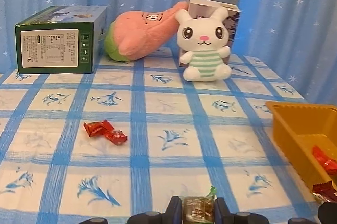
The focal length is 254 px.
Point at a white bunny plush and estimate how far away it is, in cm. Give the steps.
Position in the image: (206, 45)
Edge pixels: (179, 46), (226, 42)
Apparent size = √((226 − 179)² + (46 − 42)²) = 47 px
Actual size ≈ 11.6 cm
Depth = focal length × actual size / apparent size = 254 × 11.6 / 47 = 62.7 cm
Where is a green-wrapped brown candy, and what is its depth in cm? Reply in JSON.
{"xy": [197, 213], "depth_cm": 13.4}
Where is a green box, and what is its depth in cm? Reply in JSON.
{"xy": [61, 41], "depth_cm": 49.4}
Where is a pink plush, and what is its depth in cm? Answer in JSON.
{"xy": [142, 32], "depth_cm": 59.4}
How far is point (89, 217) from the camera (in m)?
0.284
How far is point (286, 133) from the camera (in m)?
0.429
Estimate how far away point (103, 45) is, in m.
0.660
